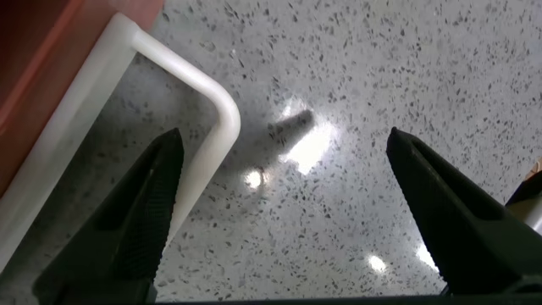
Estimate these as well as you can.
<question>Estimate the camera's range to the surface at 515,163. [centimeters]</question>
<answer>21.4 cm</answer>
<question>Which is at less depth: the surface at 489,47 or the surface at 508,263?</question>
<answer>The surface at 508,263</answer>
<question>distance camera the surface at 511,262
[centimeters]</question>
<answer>6.4 cm</answer>
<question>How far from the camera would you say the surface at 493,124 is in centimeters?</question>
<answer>19.9 cm</answer>
